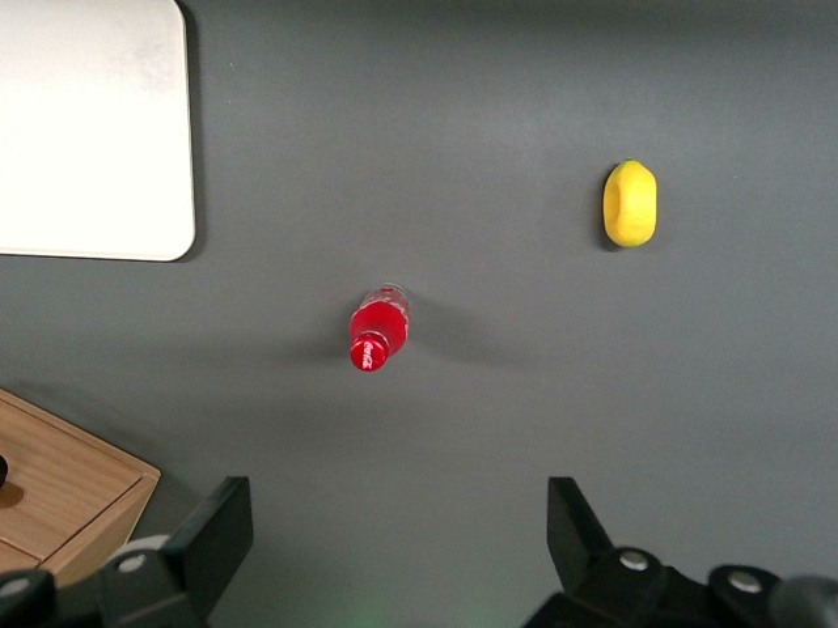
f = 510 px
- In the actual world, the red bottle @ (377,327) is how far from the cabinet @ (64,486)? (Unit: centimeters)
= 38.2
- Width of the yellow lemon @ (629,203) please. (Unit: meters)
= 0.054
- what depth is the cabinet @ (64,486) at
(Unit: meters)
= 0.511
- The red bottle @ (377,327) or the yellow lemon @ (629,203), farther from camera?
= yellow lemon
